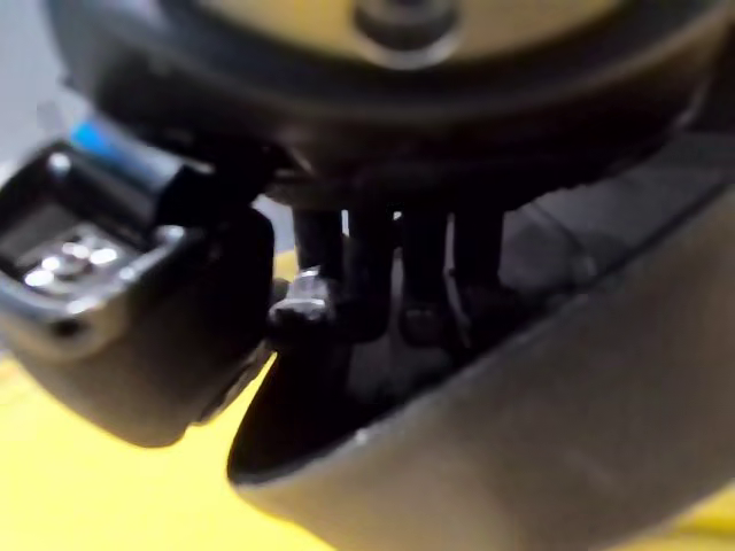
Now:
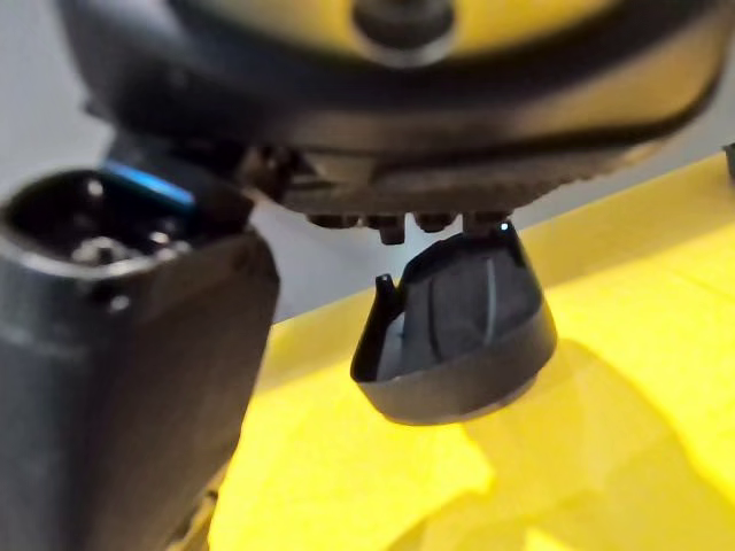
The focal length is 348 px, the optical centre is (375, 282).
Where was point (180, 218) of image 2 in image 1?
moved
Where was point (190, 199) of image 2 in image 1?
moved
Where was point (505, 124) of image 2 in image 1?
on the gripper
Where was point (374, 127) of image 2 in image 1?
moved
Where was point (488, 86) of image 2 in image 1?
on the gripper
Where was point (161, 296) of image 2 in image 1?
on the gripper
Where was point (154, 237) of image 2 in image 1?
moved
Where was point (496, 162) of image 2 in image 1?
on the gripper
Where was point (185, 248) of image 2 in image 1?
on the gripper
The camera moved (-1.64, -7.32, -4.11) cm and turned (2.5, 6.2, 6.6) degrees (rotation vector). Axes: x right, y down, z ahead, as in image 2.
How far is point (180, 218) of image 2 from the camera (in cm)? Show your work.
In image 1: it moved, so can't triangulate
Estimated depth ~ 5.2 cm
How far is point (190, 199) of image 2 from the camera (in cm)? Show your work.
In image 1: it moved, so can't triangulate
Estimated depth ~ 5.1 cm
